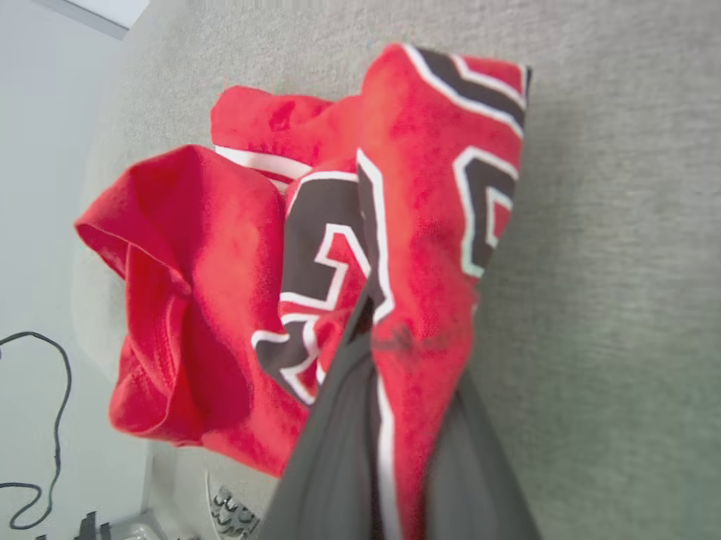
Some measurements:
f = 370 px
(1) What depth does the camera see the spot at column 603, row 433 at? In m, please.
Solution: approx. 0.100m
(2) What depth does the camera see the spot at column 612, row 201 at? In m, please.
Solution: approx. 0.099m
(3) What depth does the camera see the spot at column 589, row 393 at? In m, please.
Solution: approx. 0.102m
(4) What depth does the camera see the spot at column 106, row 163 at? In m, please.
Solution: approx. 0.408m
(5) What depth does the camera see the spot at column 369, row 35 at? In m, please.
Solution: approx. 0.166m
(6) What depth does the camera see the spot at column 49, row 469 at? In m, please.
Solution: approx. 0.907m
